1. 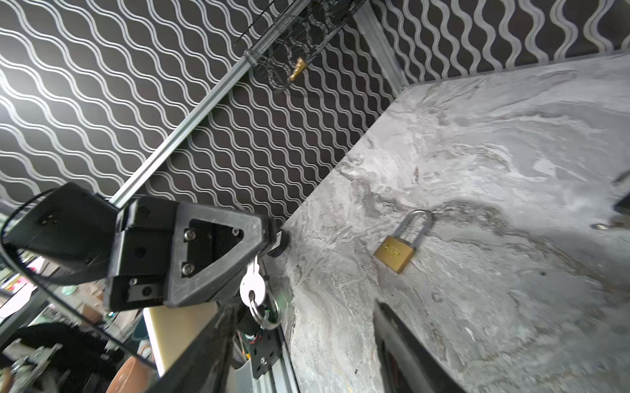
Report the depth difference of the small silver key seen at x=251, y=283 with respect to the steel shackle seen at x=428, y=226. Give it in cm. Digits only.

-24.5

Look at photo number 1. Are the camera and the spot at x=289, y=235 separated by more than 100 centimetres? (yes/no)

No.

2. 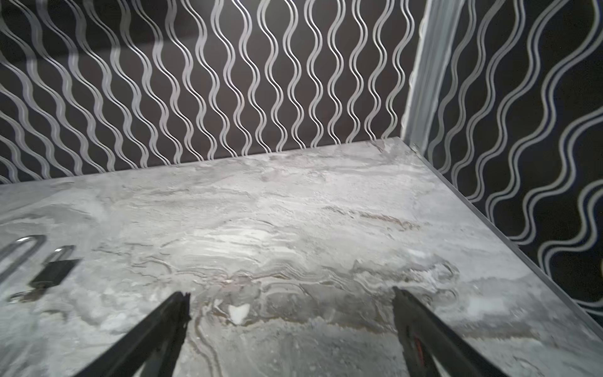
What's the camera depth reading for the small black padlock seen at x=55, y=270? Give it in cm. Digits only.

26.2

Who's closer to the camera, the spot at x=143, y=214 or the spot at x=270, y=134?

spot at x=143, y=214

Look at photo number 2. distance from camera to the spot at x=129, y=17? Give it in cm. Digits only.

36.7

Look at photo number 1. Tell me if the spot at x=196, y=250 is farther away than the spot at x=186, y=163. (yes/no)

No.

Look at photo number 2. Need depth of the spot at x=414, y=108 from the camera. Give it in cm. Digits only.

44.3

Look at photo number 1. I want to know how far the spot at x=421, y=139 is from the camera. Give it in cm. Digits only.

52.6

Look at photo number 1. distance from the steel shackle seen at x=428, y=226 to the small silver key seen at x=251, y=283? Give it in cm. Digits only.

34.7

